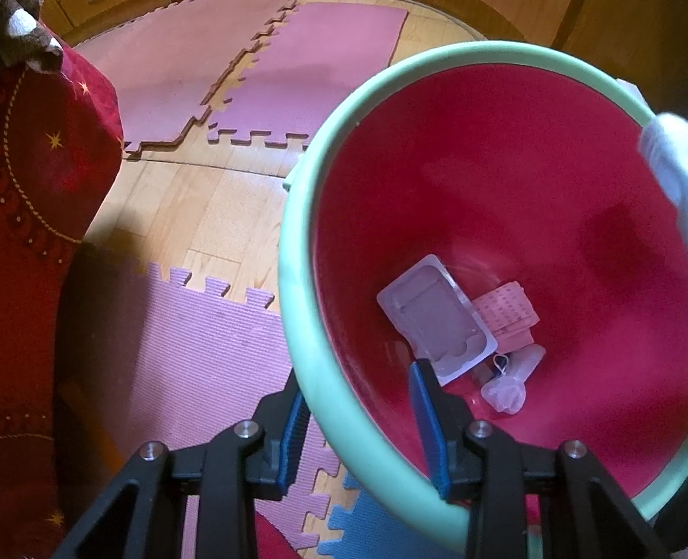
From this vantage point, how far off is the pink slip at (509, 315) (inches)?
12.1 in

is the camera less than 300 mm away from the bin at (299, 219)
yes

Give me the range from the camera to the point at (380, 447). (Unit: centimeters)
7.4 cm

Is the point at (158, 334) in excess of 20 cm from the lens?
yes

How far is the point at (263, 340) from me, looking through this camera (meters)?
0.349 m

